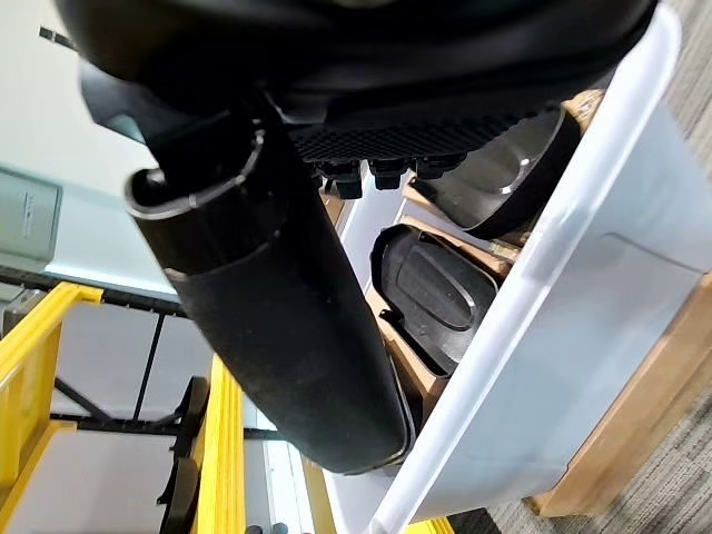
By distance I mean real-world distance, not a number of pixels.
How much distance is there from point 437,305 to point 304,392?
387 millimetres

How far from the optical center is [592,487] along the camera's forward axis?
433mm

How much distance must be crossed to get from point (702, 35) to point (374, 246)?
27.11 inches

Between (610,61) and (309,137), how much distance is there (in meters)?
0.046

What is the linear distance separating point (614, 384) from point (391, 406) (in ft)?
1.292

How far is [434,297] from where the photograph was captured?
444 millimetres

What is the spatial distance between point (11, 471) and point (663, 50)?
115.3cm

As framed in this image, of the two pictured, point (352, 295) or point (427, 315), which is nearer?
point (352, 295)

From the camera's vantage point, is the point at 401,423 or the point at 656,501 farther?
the point at 656,501

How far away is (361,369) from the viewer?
0.067 meters

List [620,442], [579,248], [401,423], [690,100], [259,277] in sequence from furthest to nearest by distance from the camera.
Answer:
1. [690,100]
2. [620,442]
3. [579,248]
4. [401,423]
5. [259,277]

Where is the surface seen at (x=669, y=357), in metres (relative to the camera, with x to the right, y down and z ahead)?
(0.351, 0.093, 0.378)

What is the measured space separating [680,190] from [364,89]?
34.1 cm

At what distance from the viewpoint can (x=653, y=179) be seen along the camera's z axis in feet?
0.806

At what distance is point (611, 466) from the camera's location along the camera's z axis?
42.6 centimetres

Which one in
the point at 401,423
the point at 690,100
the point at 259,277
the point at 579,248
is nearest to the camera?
the point at 259,277

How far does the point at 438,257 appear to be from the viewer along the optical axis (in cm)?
45.0

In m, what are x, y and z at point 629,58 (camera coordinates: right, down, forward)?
(0.158, -0.125, 0.195)

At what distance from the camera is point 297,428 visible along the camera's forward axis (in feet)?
0.234

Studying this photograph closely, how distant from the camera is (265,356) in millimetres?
62

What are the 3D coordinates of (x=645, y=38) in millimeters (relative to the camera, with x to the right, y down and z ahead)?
(161, -131, 186)

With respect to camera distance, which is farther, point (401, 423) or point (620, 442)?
point (620, 442)

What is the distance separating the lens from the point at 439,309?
0.431m
